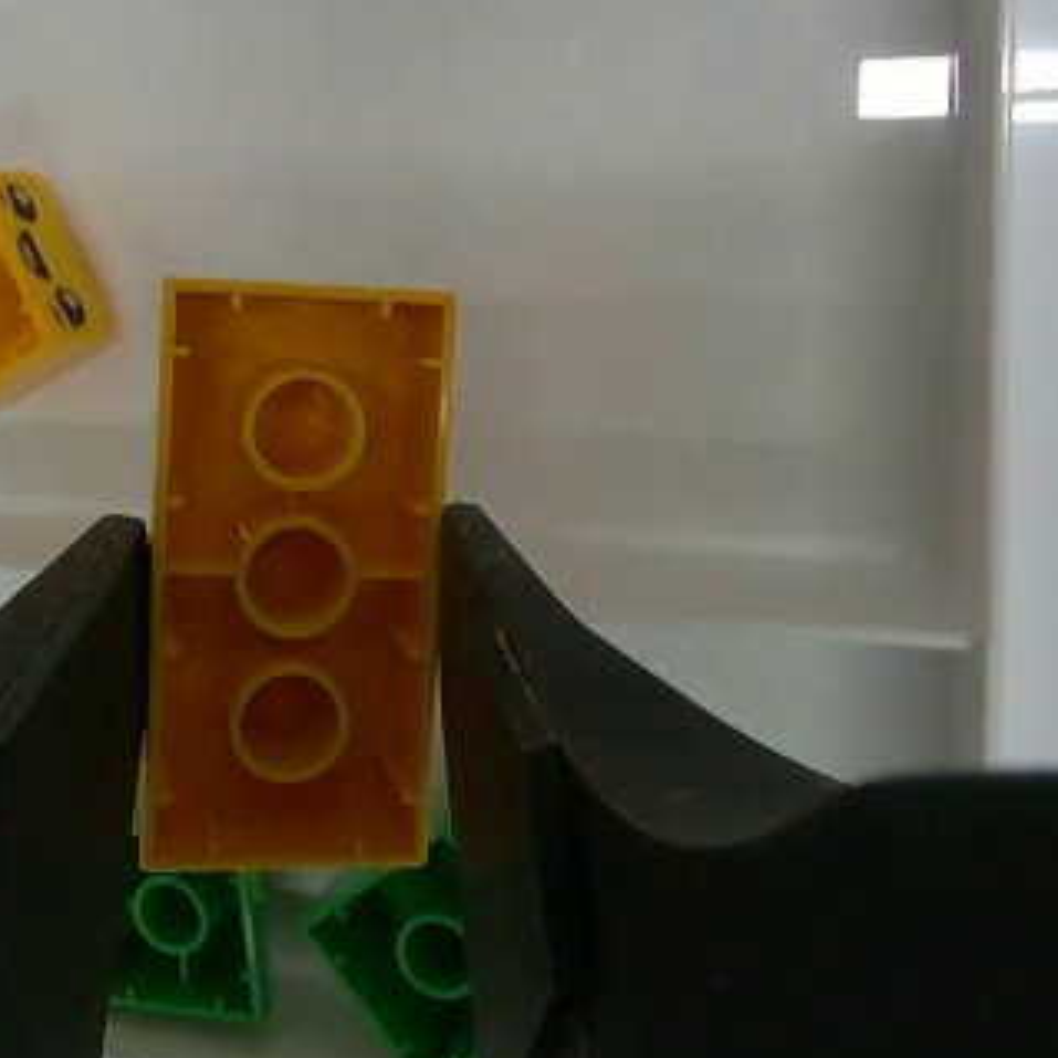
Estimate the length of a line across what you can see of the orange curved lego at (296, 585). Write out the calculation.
Real span ≈ 6.1 cm
Opposite edges: (283, 863), (310, 287)
Apparent span = √((310 − 283)² + (863 − 287)²) = 577 px
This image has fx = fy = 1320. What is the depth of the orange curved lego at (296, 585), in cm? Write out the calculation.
Depth = focal length × real span / apparent span = 1320 × 6.1 / 577 = 14.0 cm
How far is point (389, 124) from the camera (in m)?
0.20
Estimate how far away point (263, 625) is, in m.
0.14
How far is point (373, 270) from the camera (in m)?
0.21
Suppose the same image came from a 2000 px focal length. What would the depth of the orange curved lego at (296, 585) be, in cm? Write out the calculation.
Depth = focal length × real span / apparent span = 2000 × 6.1 / 577 = 21.1 cm
